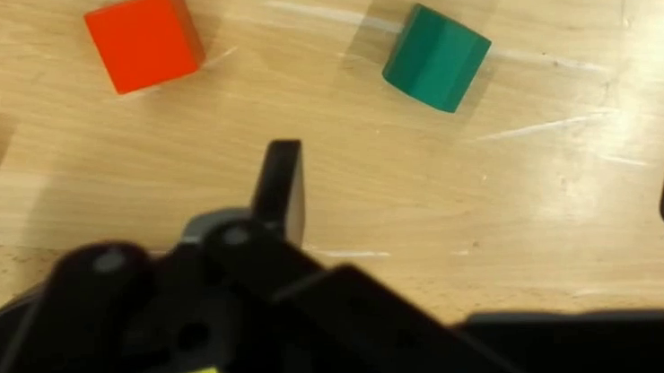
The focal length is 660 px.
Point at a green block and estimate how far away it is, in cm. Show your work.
Location: (439, 48)
Edges: (415, 98), (454, 21)
Size in pixels = sqrt((454 - 415)^2 + (98 - 21)^2) = 86 px
True size: about 3.9 cm
Distance = focal length * true size / size in pixels = 660 * 3.9 / 86 = 29.9 cm
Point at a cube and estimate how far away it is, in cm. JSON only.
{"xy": [144, 33], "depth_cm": 28.4}
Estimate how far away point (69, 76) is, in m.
0.317
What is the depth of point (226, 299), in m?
0.110
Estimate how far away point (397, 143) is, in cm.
34.1
